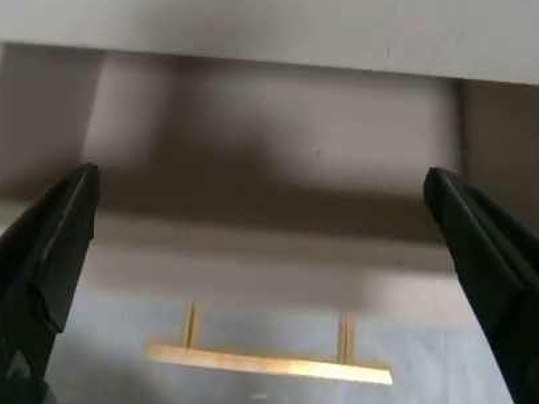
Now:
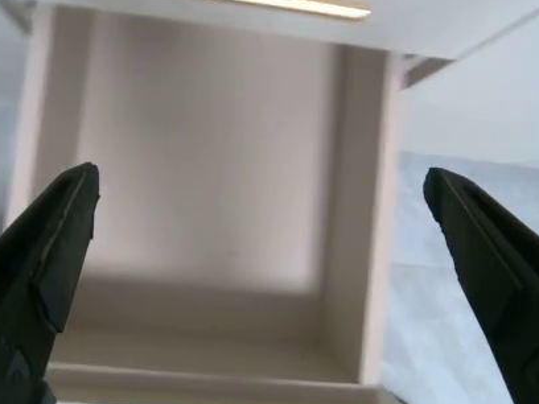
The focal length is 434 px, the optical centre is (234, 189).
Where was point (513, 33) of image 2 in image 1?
out of view
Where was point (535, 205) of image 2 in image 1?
out of view
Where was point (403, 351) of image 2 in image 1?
out of view
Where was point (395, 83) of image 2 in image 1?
out of view
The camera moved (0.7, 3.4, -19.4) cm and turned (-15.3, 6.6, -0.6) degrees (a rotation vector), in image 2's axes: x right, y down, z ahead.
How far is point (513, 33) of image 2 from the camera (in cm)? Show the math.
Same point in image 1: out of view, so can't triangulate
Depth ~ 30.2 cm
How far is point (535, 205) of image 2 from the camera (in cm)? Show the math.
Same point in image 1: out of view, so can't triangulate
Depth ~ 94.8 cm
